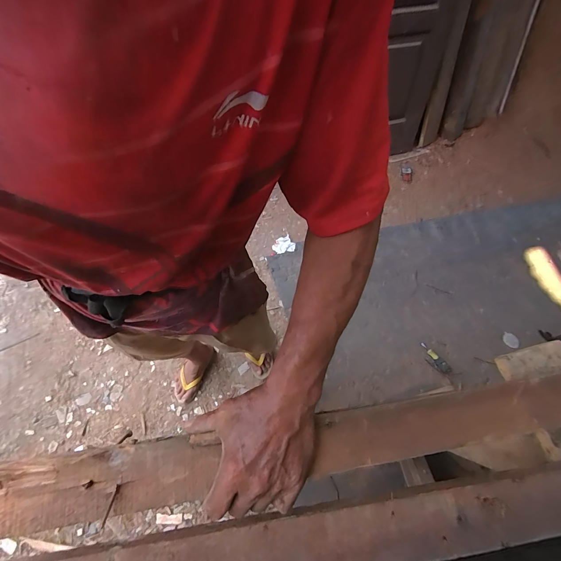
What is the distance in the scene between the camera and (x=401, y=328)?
1.26 meters

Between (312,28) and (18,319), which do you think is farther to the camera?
(18,319)

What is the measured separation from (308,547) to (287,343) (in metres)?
0.21

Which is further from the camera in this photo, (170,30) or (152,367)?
(152,367)

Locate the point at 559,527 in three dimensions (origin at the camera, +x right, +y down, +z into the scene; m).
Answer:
(0.296, 0.263, 0.306)

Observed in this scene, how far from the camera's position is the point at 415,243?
1.45 metres

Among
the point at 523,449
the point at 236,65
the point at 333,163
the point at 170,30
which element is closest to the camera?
the point at 170,30

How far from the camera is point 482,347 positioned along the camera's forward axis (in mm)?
1222

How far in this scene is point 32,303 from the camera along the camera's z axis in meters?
1.29

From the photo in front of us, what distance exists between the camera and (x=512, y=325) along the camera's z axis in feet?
4.09

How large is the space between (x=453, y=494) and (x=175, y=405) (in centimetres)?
104.4

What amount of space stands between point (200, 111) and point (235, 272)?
0.30m

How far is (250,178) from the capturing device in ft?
0.81

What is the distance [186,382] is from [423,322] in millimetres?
1030

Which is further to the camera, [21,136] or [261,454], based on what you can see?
[261,454]

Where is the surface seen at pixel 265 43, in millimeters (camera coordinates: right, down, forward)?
(-9, -136, 166)

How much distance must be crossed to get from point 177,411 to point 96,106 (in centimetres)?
118.7

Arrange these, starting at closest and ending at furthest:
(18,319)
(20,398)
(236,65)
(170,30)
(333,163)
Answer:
(170,30), (236,65), (333,163), (20,398), (18,319)

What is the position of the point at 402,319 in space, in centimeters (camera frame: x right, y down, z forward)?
(53.9, 17.4, 127.6)

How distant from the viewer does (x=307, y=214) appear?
1.009ft

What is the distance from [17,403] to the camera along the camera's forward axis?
3.616ft

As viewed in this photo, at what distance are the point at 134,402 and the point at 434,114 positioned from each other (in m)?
1.83

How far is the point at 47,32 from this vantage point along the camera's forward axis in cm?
11.4
